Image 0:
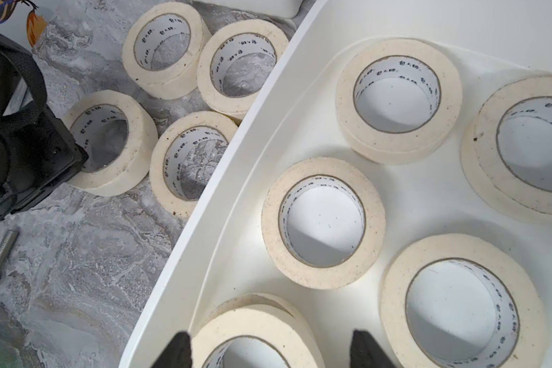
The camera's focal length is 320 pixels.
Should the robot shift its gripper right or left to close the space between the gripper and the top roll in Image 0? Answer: Right
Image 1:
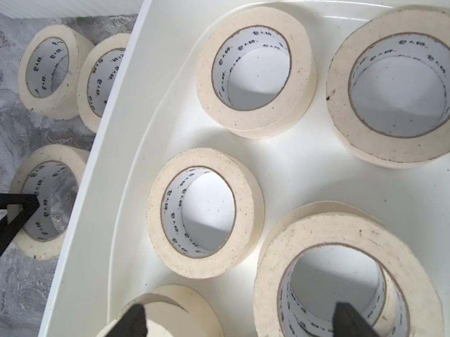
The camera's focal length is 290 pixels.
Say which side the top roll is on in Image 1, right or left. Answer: Left
